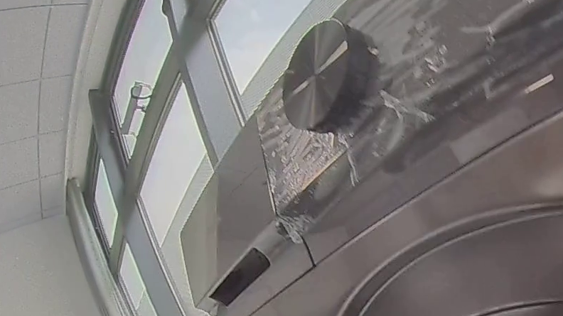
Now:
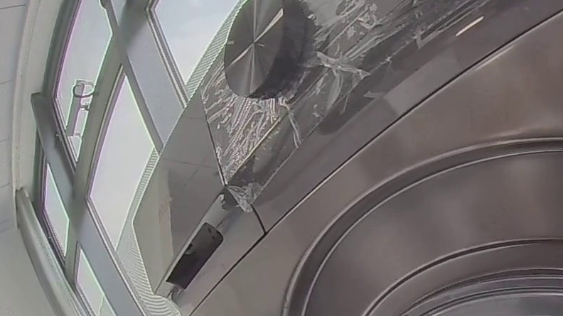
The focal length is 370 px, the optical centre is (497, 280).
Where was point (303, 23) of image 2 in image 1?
[367, 58]
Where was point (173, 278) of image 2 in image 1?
[216, 295]
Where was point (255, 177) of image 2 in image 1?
[308, 210]
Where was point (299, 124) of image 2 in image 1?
[357, 163]
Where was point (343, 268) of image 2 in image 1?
[391, 308]
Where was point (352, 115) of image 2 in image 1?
[413, 160]
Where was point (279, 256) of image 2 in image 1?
[326, 290]
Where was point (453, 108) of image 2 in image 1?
[518, 162]
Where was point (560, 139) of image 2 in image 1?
out of view
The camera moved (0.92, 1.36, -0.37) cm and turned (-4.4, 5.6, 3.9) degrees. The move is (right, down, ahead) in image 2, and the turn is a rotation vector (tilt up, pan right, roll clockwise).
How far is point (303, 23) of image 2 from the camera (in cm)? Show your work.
In image 1: (367, 58)
Lens distortion: too large to triangulate
Depth ≈ 14.8 cm
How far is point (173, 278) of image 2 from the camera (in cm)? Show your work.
In image 1: (216, 295)
Lens distortion: too large to triangulate
Depth ≈ 27.0 cm
